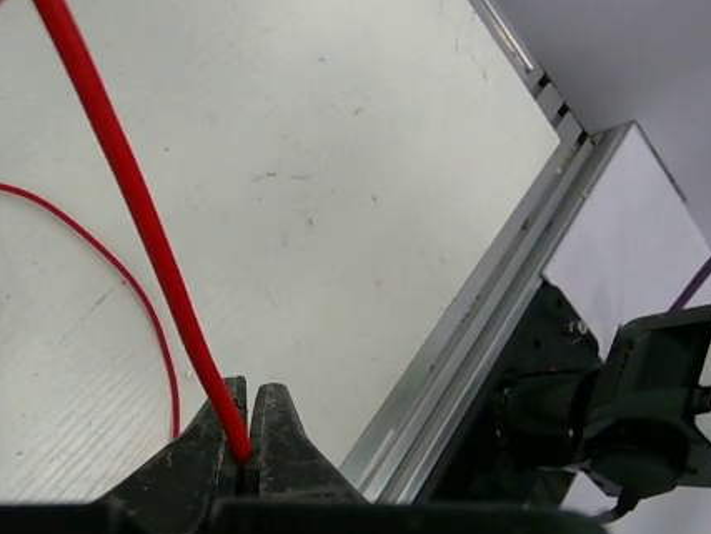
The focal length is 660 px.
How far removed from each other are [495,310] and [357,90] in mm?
180

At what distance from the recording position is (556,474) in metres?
0.470

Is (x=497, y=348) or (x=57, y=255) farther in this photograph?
(x=497, y=348)

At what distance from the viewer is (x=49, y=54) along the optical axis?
11.89 inches

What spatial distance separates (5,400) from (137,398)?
59mm

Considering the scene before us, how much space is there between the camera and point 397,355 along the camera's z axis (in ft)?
1.299

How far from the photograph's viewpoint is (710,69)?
1.743 ft

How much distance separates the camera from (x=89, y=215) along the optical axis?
11.77 inches

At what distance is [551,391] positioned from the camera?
0.401 metres

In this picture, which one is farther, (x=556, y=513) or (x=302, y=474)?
(x=302, y=474)

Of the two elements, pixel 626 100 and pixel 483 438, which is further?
pixel 626 100

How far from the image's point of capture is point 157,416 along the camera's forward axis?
300mm

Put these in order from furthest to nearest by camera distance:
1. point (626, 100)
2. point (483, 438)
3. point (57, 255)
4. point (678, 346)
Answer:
point (626, 100), point (483, 438), point (678, 346), point (57, 255)

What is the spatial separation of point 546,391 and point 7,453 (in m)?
0.301

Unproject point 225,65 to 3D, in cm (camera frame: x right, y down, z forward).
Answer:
(-7.1, -11.0, 36.1)

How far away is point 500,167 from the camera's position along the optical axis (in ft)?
1.587

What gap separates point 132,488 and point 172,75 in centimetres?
29.6

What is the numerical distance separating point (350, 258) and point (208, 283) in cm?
9.3

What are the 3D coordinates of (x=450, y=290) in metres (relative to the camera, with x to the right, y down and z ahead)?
(0.060, 0.016, 0.434)

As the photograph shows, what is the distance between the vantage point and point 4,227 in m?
0.274

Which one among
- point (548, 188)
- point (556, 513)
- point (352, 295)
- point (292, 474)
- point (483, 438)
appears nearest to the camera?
point (556, 513)

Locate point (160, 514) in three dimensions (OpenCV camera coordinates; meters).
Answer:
(-0.022, 0.028, 0.071)

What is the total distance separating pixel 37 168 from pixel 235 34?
0.140m
